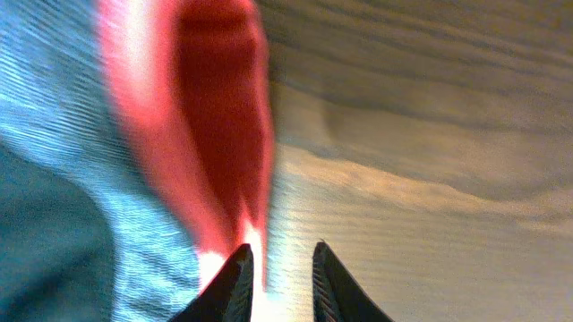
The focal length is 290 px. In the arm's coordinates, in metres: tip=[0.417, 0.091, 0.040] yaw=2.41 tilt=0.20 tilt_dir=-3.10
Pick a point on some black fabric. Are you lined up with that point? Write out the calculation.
Black fabric: pixel (56, 241)
Spot straight below the gripper: (269, 202)
Gap right in the picture ≈ -0.101 m
Gap up in the picture ≈ -0.016 m
Picture right, in the arm's axes = (cos(yaw), sin(yaw)) = (cos(2.41), sin(2.41)) = (-0.744, 0.668)
Picture up, in the arm's axes = (-sin(yaw), cos(yaw)) = (-0.668, -0.744)
Move = gap right × picture right + gap up × picture up = -0.101 × (-0.744, 0.668) + (-0.016) × (-0.668, -0.744) = (0.086, -0.056) m
New position = tip + move = (0.417, 0.091) + (0.086, -0.056) = (0.503, 0.035) m
Length of the move = √(0.086² + (-0.056)²) = 0.103 m
Lined up (within 0.02 m)? 0.103 ≥ 0.02, so no
